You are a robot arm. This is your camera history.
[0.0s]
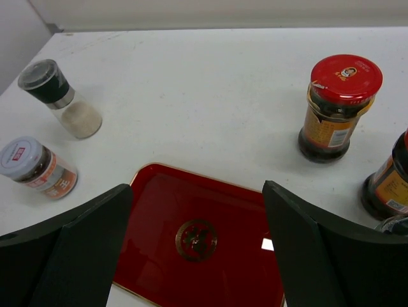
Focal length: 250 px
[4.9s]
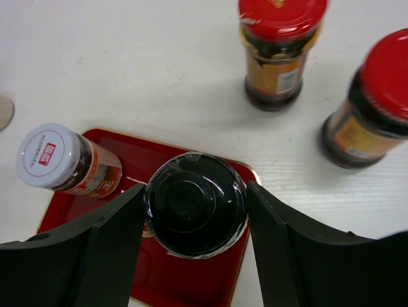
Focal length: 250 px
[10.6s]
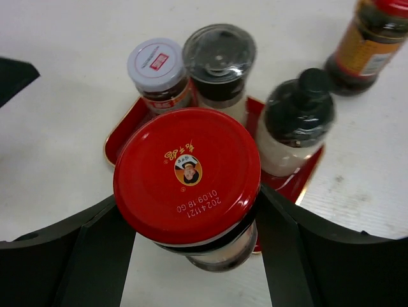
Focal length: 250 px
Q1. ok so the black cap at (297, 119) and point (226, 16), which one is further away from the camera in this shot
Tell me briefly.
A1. Farther: point (226, 16)

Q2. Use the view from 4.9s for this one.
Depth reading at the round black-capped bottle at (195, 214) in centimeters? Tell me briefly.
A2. 12.0 centimeters, roughly.

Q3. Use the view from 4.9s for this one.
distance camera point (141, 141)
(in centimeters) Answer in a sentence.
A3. It's about 31.5 centimeters away.

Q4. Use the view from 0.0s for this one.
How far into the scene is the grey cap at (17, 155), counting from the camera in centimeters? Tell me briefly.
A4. Close to 33.7 centimeters.

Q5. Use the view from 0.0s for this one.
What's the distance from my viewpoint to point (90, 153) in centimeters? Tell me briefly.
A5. Estimated at 44.0 centimeters.

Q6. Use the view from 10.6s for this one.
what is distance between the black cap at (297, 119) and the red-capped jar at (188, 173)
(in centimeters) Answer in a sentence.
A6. The distance is about 12.7 centimeters.

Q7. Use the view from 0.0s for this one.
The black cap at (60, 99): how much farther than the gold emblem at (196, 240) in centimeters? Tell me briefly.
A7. About 6.2 centimeters.

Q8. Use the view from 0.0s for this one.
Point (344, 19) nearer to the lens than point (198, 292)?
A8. no

